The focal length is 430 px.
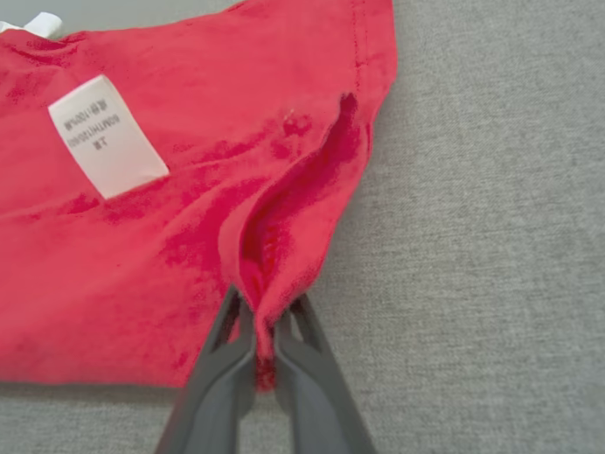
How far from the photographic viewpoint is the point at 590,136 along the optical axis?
0.518 ft

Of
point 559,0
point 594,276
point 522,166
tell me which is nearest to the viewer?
point 594,276

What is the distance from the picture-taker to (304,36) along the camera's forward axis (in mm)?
220

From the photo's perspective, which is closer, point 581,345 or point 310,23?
point 581,345

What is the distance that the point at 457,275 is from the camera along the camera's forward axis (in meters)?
0.14

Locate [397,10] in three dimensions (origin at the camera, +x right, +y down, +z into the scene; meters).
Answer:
(0.048, -0.111, 0.234)

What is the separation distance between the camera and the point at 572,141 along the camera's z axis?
0.16 meters

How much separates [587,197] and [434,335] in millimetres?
67

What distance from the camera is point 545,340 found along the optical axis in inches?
4.74

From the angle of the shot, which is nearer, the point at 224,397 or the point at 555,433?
the point at 224,397

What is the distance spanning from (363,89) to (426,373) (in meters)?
0.12

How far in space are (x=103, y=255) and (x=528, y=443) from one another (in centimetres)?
14.8

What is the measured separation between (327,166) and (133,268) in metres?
0.08

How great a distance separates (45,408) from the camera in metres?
0.13

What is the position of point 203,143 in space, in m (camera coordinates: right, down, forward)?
(-0.043, -0.036, 0.185)

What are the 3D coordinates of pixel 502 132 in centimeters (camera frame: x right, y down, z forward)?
(7.1, -3.4, 16.5)

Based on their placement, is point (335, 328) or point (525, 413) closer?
point (525, 413)

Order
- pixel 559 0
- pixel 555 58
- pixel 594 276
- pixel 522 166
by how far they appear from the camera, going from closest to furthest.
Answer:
pixel 594 276 → pixel 522 166 → pixel 555 58 → pixel 559 0

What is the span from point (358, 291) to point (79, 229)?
11.7 centimetres

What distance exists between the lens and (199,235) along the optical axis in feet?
0.47

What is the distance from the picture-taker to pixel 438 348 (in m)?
0.12

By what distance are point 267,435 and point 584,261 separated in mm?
103

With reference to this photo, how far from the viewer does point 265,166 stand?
0.536 ft
